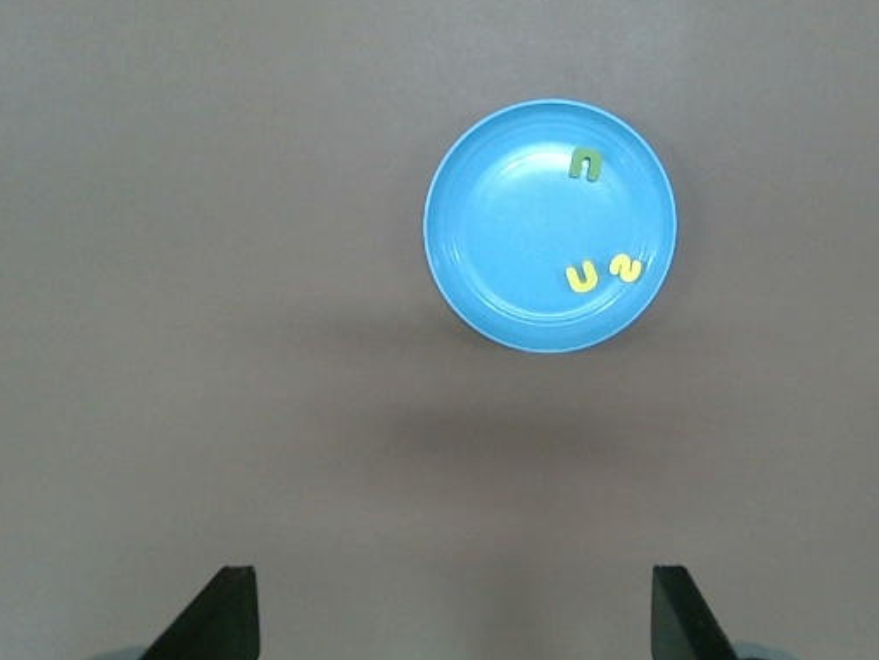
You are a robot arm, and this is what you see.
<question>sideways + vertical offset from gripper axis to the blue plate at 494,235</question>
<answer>Right by 0.006 m; up by 0.102 m.</answer>
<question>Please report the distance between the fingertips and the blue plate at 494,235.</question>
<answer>About 0.400 m.</answer>
